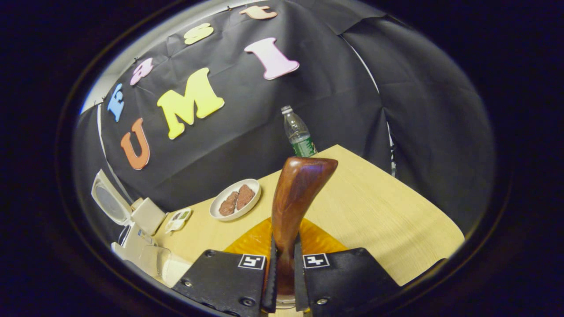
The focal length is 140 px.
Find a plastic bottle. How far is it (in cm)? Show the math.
Position in the image: (298, 134)
Edges: (286, 136), (307, 127)
Apparent size = sqrt((307 - 286)**2 + (136 - 127)**2) = 23 px
Physical size ~ 6.2 cm
Distance from the camera = focal length * physical size / apparent size = 140 * 6.2 / 23 = 37.7 cm
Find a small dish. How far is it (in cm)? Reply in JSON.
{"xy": [176, 219], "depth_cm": 45.5}
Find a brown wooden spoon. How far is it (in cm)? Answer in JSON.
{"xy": [295, 198], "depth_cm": 7.6}
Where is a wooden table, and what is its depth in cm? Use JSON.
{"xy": [379, 220], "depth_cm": 17.2}
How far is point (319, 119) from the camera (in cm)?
58.7
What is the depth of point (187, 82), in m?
0.492
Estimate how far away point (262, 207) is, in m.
0.363
